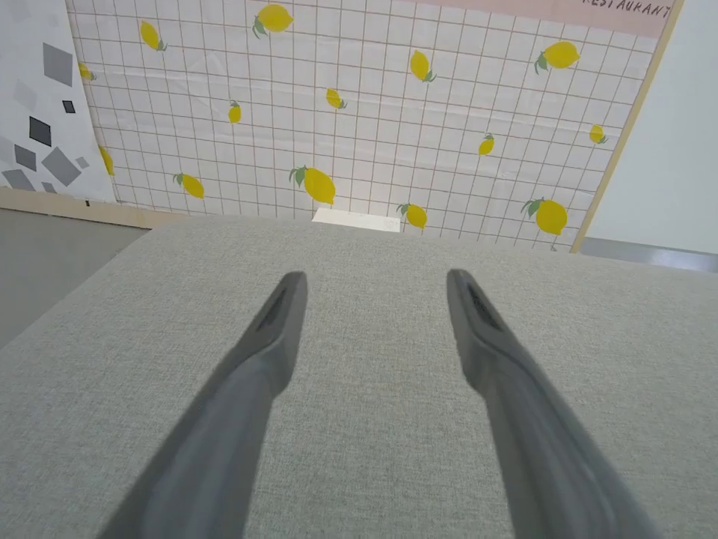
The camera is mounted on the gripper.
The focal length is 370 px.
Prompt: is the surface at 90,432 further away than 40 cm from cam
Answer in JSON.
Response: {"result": false}

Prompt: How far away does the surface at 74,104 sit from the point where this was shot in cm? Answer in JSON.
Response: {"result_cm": 85.7}

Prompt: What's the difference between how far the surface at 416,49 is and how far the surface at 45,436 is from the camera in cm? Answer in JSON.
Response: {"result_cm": 52.5}

